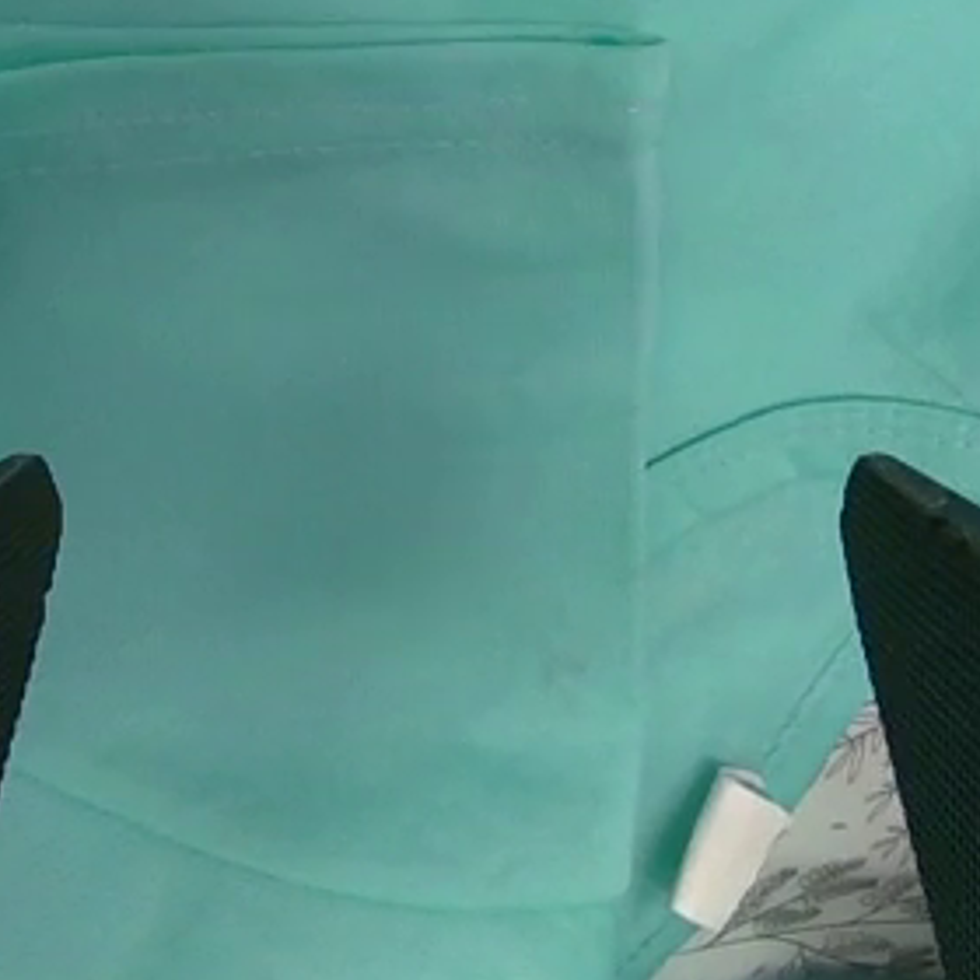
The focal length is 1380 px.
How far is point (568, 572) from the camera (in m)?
0.23
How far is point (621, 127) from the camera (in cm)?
21.0
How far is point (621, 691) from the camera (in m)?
0.24
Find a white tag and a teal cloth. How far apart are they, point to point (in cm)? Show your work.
White tag: at (733, 834), depth ≈ 24.8 cm
Teal cloth: at (446, 22), depth ≈ 19.8 cm
Gap across the image ≈ 14.6 cm
Depth gap = 24.8 − 19.8 = 5.0 cm
Distance = √(gap across the image² + depth gap²) = √(14.6² + 5.0²) = 15.4 cm
